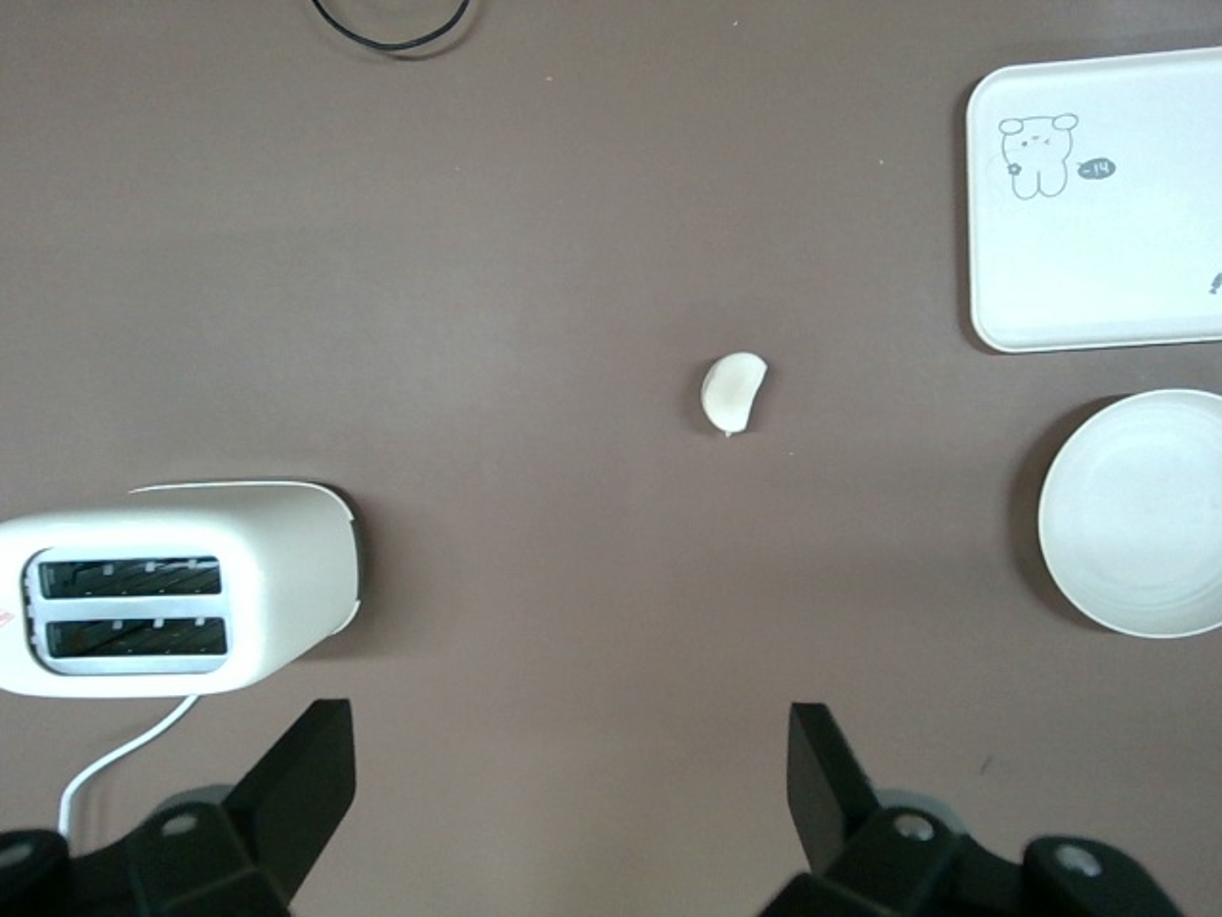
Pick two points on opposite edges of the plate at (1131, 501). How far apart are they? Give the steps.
True size ~ 19.1 cm
Edge pixels: (1130, 398), (1130, 633)
Size in pixels = 633 - 398 = 235 px
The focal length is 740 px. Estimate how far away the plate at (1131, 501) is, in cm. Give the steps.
Depth = focal length * true size / size in pixels = 740 * 19.1 / 235 = 60.1 cm
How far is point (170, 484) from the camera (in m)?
0.643
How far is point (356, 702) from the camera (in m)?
0.649
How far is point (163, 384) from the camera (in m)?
0.637
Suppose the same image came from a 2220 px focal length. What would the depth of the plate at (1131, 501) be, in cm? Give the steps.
Depth = focal length * true size / size in pixels = 2220 * 19.1 / 235 = 180.4 cm
